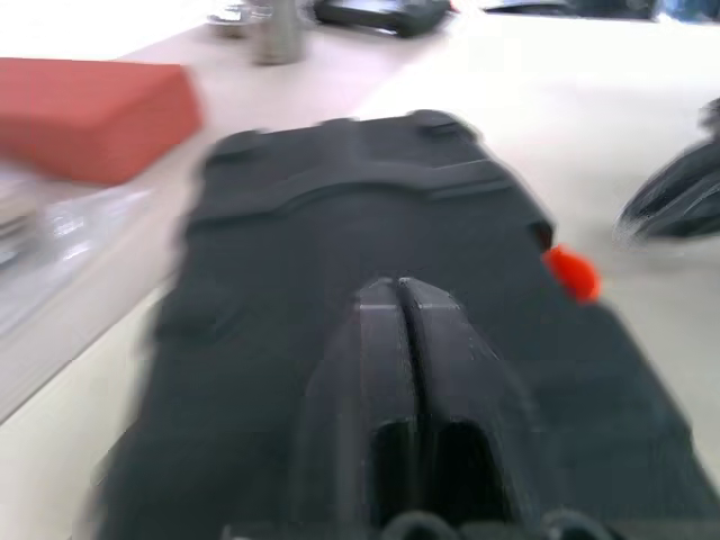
the spot at pixel x=179, y=142 depth (from camera) (millimetres): 356
the spot at pixel x=12, y=282 distance from viewpoint (millimetres): 239
the spot at pixel x=651, y=263 z distance from camera (millimetres): 217
the spot at pixel x=667, y=397 distance to camera (millimetres): 125
the spot at pixel x=46, y=460 vs the spot at pixel x=381, y=370 depth delta (millimetres): 89
the spot at pixel x=456, y=360 distance to camera (millimetres): 64
